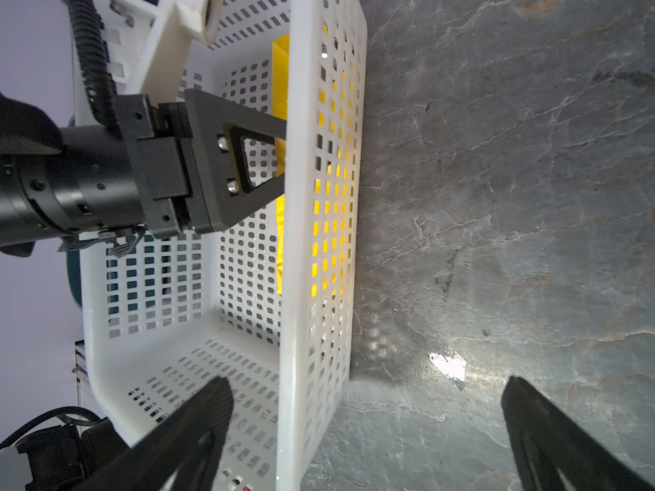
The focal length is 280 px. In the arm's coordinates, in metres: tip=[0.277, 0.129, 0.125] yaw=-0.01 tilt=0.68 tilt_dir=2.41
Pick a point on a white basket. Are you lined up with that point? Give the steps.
White basket: at (190, 317)
Spot straight below the gripper: (450, 304)
Error right in the picture ≈ -0.265 m
Error up in the picture ≈ -0.043 m
Picture right, in the arm's axes = (cos(yaw), sin(yaw)) = (cos(-0.01), sin(-0.01)) = (1.000, -0.010)
Picture up, in the arm's axes = (-sin(yaw), cos(yaw)) = (0.010, 1.000)
Move = error right · picture right + error up · picture up = -0.265 · (1.000, -0.010) + (-0.043) · (0.010, 1.000) = (-0.265, -0.040) m
Goal = tip + move = (0.277, 0.129) + (-0.265, -0.040) = (0.012, 0.089) m
Distance to move = √((-0.265)² + (-0.040)²) = 0.268 m
Lined up (within 0.02 m)? 0.268 ≥ 0.02, so no
